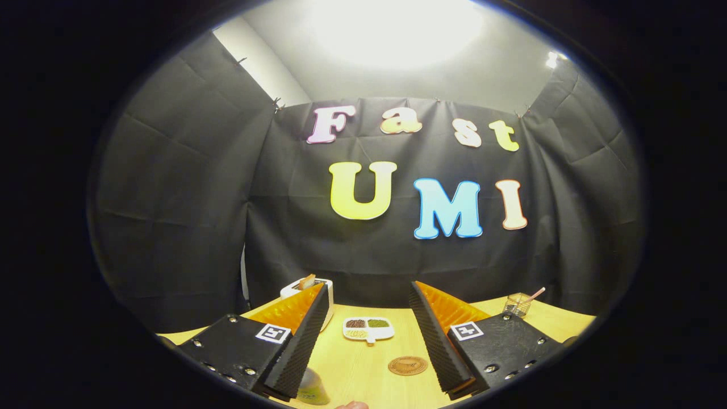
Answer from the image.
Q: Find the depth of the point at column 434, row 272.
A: Roughly 723 mm
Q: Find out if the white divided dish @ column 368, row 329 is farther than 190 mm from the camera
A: Yes
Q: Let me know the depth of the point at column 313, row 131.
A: Roughly 916 mm
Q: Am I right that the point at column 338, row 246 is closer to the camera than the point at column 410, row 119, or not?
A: Yes
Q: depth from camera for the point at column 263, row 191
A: Roughly 842 mm
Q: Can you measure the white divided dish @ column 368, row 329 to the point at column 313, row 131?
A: Roughly 1074 mm
